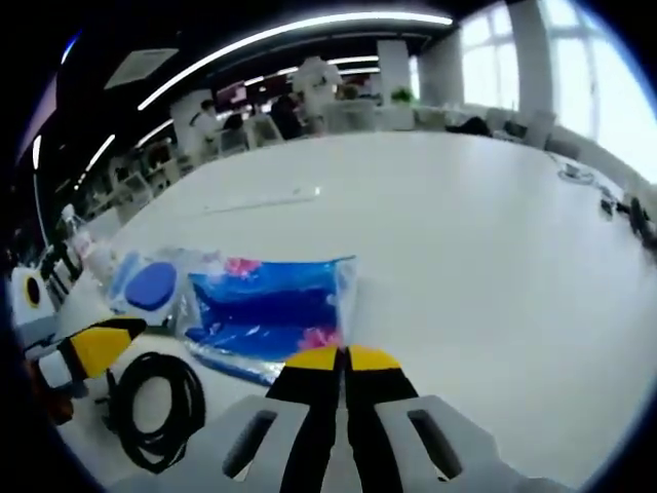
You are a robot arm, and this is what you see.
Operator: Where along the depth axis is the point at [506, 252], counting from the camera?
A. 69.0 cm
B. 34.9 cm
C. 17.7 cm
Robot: C.
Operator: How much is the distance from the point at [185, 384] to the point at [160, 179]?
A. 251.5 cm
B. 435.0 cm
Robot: B.
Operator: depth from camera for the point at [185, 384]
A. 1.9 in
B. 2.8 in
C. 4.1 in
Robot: C.
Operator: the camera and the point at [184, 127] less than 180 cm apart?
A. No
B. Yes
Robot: A.
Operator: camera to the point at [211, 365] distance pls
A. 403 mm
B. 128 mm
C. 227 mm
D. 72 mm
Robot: B.
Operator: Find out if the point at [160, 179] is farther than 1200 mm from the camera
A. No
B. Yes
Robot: B.
